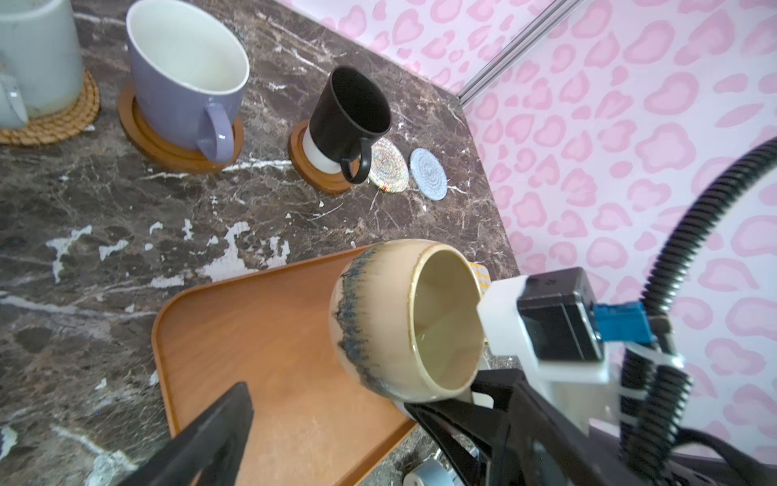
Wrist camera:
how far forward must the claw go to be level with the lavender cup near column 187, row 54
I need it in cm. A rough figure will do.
25
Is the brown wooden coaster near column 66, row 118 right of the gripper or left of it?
left
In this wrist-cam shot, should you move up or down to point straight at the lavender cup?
up
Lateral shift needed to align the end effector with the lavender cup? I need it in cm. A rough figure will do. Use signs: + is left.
+18
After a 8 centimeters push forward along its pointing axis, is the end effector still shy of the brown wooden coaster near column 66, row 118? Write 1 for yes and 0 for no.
1
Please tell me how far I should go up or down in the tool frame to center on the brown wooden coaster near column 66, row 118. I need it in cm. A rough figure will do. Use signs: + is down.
-7
